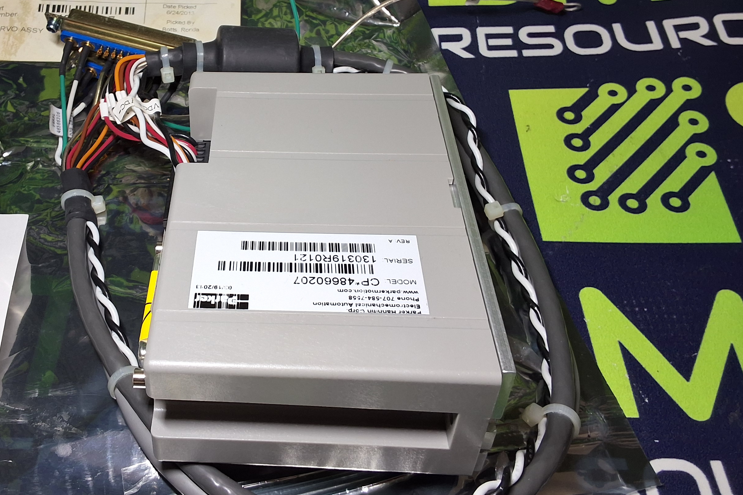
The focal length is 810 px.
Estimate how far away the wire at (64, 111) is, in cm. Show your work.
Endpoints: (63, 73), (65, 149)
Real size ≈ 2.8 cm
Size in pixels = √((65 − 63)² + (149 − 73)²) = 76 px
Distance from the camera = focal length × real size / size in pixels = 810 × 2.8 / 76 = 29.8 cm
